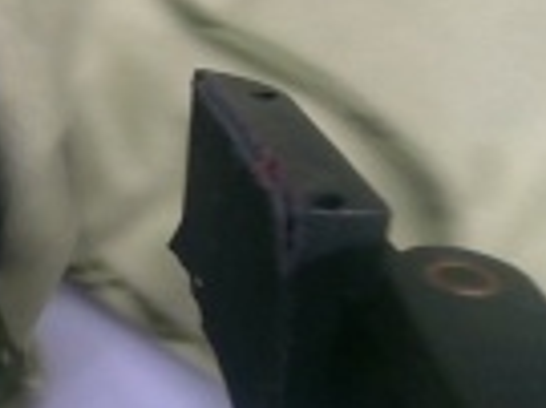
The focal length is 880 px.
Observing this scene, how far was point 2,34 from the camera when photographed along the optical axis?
122 millimetres

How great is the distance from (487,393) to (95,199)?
0.231 ft

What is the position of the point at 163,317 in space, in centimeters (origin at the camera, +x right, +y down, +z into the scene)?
(-1.6, 1.7, 12.9)

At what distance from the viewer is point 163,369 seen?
0.134 meters

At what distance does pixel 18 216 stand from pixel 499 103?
0.085m

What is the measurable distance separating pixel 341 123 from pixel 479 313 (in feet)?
0.235

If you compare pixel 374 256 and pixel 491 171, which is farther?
pixel 491 171

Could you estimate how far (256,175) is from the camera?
90 millimetres

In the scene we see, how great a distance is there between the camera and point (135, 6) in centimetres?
13.7

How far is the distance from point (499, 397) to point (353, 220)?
0.021 m

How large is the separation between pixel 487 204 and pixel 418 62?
2.6 centimetres

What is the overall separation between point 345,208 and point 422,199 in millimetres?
69

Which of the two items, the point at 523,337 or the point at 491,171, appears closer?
the point at 523,337

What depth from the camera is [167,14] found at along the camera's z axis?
13.9 centimetres

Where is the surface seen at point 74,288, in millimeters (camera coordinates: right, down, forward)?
(-28, 12, 124)

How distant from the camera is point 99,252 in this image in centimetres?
12.4

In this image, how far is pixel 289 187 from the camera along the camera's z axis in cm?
8.7

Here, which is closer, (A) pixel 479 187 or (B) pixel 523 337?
(B) pixel 523 337

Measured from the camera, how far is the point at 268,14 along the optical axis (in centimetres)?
14.7

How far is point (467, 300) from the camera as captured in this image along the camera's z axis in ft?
0.267

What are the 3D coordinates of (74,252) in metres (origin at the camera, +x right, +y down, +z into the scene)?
(-0.028, 0.007, 0.123)
